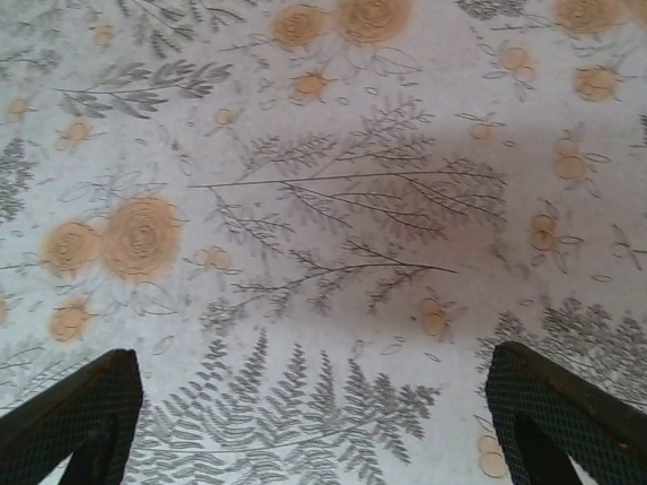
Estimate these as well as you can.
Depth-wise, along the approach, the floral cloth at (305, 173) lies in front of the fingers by 0.137 metres.
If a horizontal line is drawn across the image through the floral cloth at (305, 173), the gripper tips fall below it.
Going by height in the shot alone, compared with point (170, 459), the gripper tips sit higher.
